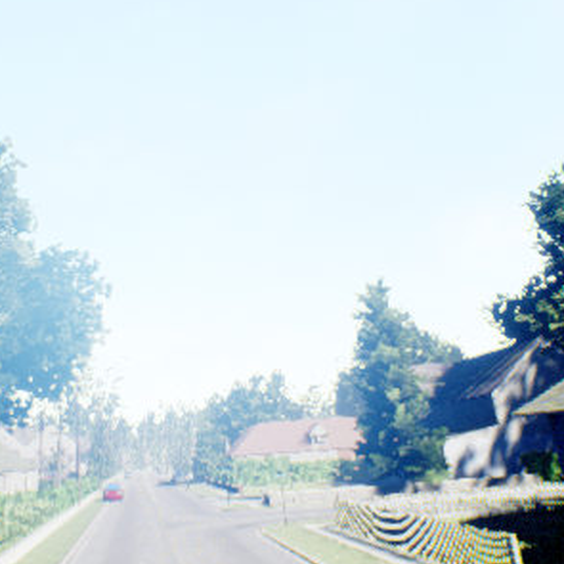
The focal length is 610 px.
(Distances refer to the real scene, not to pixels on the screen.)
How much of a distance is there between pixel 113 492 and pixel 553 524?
43484 millimetres

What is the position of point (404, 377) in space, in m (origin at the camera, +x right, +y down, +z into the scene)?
(8.67, 7.07, 50.06)

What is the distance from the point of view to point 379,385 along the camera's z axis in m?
50.0

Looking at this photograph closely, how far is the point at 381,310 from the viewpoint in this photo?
52.3m

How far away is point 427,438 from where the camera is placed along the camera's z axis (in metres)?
49.5

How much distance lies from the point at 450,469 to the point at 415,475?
17.8 ft

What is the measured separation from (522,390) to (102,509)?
3598cm

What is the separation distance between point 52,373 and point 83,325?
4.11 m

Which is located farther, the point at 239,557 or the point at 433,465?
the point at 433,465

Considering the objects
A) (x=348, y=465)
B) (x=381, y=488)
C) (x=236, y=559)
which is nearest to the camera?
(x=236, y=559)

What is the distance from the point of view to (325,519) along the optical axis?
113ft

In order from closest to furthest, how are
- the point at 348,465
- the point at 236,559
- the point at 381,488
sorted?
the point at 236,559 → the point at 381,488 → the point at 348,465

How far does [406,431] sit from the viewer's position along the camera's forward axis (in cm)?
4891

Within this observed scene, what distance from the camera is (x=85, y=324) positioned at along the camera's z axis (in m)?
29.5

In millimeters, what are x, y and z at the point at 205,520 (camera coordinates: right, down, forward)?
(-4922, 14065, 37370)

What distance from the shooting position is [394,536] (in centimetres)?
2453

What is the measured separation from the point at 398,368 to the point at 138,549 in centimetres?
2866

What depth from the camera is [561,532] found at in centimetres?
2649

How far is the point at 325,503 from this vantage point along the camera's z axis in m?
43.6

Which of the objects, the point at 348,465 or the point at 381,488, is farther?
the point at 348,465

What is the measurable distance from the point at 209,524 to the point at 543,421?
32.4m

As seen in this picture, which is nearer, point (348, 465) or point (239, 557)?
point (239, 557)

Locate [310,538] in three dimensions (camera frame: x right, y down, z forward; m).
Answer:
(0.85, 10.66, 27.40)
